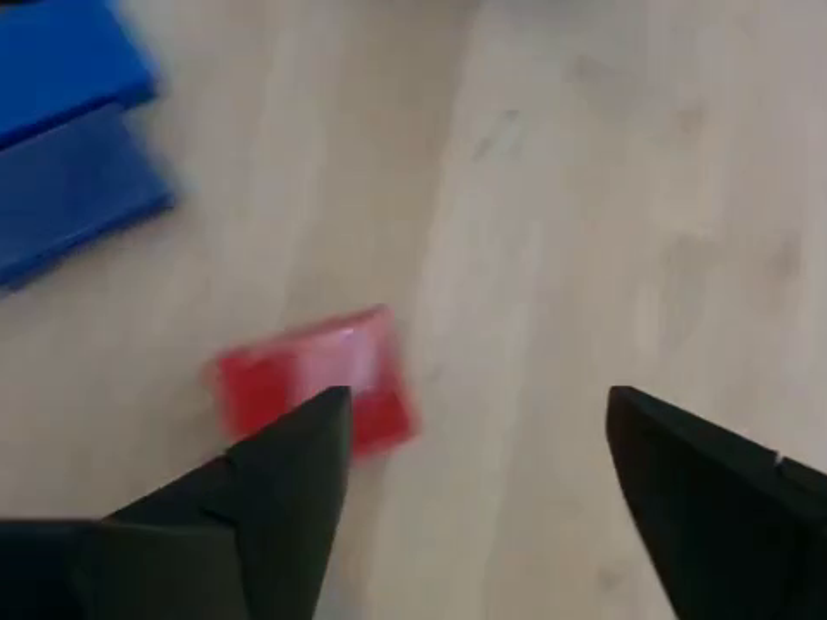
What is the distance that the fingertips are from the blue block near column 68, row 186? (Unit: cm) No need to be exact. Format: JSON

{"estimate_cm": 13}

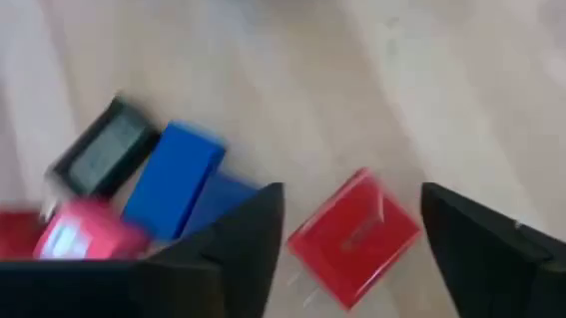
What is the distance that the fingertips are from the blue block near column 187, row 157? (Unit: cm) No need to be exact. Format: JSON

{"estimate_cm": 11}

